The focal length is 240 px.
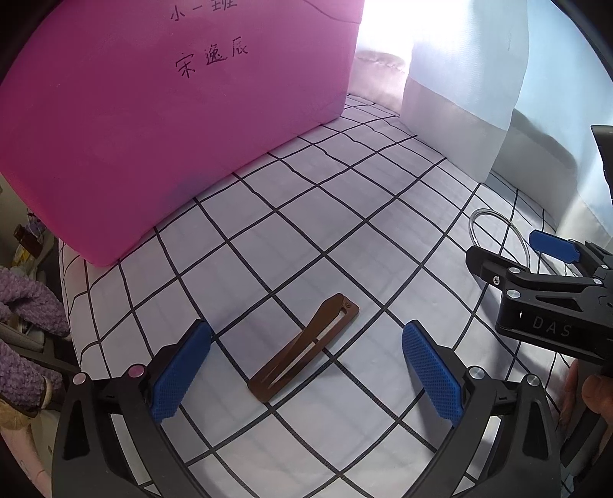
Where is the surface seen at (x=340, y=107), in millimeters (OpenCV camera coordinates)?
(39, -170, 227)

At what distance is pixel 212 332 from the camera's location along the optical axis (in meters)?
0.112

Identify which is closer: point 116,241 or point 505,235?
point 116,241

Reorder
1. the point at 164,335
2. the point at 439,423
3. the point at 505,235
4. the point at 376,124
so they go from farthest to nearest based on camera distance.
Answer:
1. the point at 376,124
2. the point at 505,235
3. the point at 164,335
4. the point at 439,423

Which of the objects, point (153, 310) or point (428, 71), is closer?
point (153, 310)

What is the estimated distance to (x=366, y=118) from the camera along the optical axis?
0.245m

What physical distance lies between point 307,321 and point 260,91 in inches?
6.09

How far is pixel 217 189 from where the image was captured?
0.171m

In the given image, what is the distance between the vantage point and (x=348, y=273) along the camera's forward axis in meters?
0.132

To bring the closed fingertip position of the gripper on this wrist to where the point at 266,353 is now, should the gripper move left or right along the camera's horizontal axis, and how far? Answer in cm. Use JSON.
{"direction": "left", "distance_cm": 2.0}

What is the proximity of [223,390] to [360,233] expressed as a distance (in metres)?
0.121

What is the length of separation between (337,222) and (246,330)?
3.47 inches

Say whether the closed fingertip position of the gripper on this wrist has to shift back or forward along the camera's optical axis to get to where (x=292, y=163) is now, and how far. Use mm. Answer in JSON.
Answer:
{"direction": "forward", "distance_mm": 57}

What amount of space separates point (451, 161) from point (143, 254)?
0.298m

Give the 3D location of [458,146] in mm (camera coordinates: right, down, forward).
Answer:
(156, -113, 185)

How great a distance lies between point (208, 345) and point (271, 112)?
16.7cm

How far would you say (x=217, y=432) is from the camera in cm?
8.3

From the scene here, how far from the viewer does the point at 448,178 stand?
0.608 feet

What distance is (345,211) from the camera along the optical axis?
15.8 centimetres

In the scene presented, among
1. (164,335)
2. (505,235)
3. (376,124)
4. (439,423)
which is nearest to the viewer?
(439,423)

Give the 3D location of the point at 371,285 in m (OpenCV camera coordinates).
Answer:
(0.036, 0.017, 0.128)

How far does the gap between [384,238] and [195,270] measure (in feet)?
0.397

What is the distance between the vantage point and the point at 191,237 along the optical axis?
14.6 centimetres

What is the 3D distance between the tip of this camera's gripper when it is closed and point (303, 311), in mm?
12

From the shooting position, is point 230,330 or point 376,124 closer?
point 230,330

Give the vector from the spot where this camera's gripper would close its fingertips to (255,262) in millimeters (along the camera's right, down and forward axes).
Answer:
(-30, -31, 5)

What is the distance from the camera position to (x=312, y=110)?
195 mm
